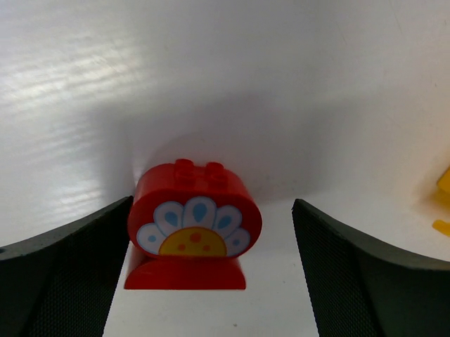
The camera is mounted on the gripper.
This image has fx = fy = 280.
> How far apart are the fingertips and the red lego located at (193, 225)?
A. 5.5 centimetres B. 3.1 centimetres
B.
